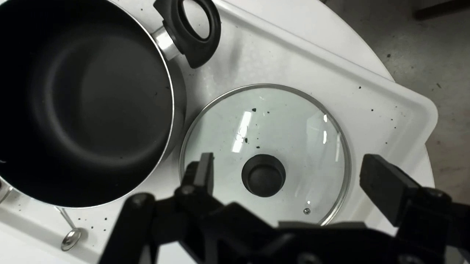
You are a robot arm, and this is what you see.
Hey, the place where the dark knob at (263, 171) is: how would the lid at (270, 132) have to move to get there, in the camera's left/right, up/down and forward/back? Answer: left: 0.5 in, down: 2.1 in and back: 1.0 in
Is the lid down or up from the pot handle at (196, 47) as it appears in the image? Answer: down
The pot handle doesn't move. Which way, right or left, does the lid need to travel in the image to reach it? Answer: left
